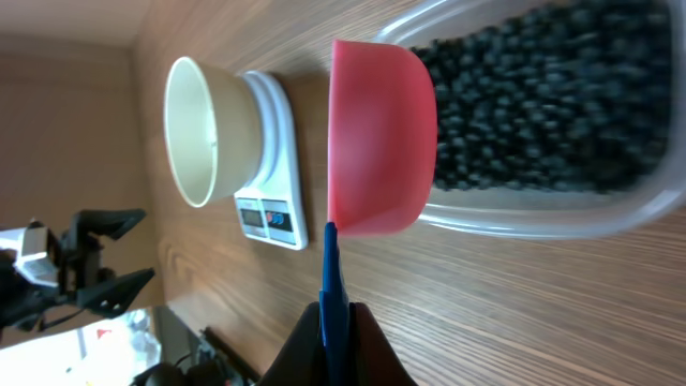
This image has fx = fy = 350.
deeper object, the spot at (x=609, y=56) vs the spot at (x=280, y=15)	spot at (x=280, y=15)
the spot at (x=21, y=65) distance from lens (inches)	34
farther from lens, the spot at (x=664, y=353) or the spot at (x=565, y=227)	spot at (x=664, y=353)
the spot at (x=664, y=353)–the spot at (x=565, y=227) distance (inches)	4
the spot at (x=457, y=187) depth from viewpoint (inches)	9
